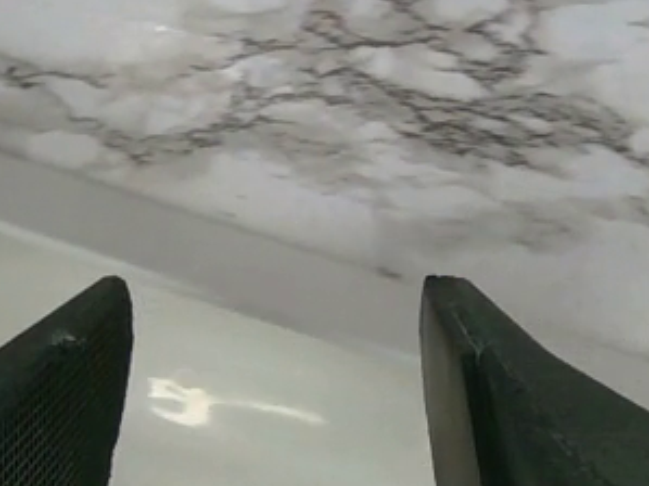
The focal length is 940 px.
Q: which of pixel <272, 458> and pixel <53, 376> does the camera see from farther away
A: Pixel <272, 458>.
Q: how far apart pixel <272, 458> and pixel <53, 376>
A: 196 millimetres.
Q: i need the depth for pixel <233, 90>
A: 279 millimetres.
Q: Not the pixel distance, the real one: how far is pixel <16, 137> from pixel <233, 90>?
A: 70 millimetres.
Q: If I'm looking through this camera, how far away is pixel <469, 129>?
A: 275 millimetres.
Q: Checking: how far is pixel <398, 270> from my camera right now?
A: 283 millimetres.
Q: From the camera, how far is pixel <16, 137>?
A: 288 millimetres.
